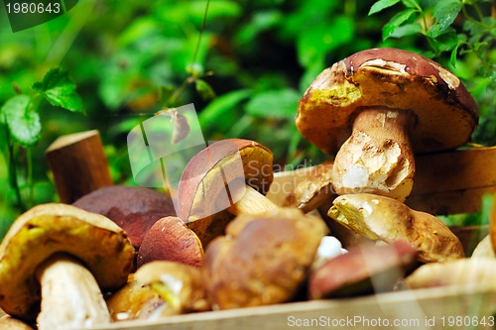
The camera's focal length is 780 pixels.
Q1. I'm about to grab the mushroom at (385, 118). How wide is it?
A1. 98 millimeters.

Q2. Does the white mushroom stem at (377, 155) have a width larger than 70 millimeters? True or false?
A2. False.

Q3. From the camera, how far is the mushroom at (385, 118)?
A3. 449 millimeters.

